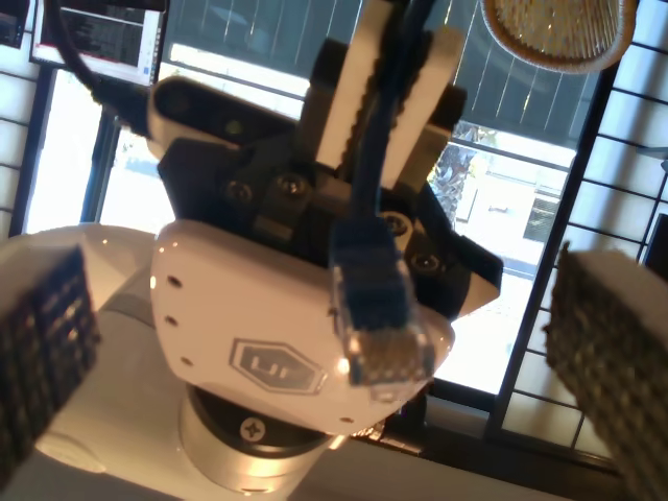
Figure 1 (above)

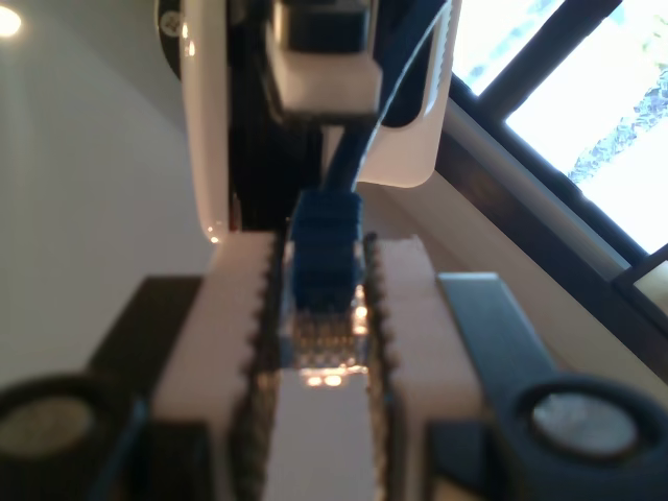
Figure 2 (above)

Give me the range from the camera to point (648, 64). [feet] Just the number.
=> 7.0
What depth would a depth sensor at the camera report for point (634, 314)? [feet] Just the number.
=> 7.2
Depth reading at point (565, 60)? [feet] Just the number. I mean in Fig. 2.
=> 7.0
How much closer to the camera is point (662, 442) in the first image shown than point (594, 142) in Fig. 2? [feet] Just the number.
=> 6.9
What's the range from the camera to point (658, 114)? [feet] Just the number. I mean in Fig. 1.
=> 6.9
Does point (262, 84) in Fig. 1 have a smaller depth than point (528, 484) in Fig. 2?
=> No.
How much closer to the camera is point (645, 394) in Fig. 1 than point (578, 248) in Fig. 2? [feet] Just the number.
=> 6.8
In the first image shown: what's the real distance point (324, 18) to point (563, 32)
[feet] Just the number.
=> 2.8
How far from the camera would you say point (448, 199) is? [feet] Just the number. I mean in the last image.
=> 7.1
